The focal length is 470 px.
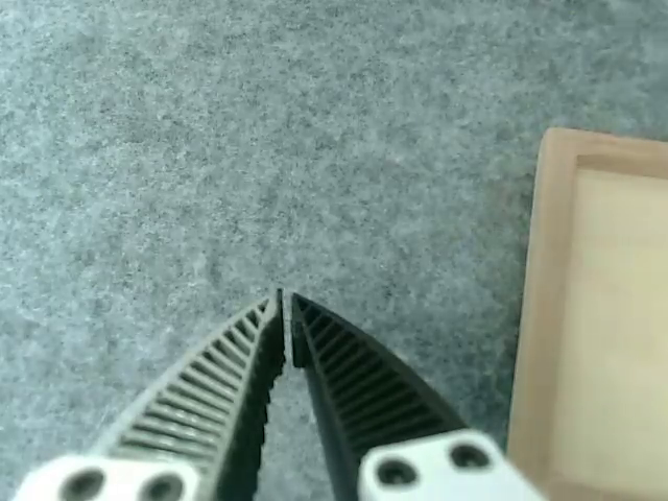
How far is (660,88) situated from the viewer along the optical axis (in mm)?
192

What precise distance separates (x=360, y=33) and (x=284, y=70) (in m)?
0.036

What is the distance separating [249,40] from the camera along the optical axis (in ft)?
0.671

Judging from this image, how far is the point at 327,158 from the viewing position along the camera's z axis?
0.632 ft

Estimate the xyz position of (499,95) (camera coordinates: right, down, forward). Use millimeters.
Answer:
(72, -61, 194)

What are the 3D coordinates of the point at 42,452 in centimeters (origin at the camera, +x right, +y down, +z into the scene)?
(-10.5, 7.8, 17.9)

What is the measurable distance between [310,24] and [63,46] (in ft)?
0.360

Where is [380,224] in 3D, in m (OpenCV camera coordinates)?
(0.023, -0.008, 0.187)

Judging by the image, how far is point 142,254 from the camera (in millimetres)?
190

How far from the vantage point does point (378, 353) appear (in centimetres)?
10.2

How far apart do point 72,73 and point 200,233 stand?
93 millimetres

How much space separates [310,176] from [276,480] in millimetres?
116

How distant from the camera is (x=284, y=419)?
0.179 metres

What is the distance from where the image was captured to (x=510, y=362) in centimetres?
17.6

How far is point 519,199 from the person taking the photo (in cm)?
18.6

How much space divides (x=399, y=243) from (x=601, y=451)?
9.9 centimetres

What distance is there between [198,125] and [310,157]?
4.9 centimetres

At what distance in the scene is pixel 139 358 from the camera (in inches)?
7.19
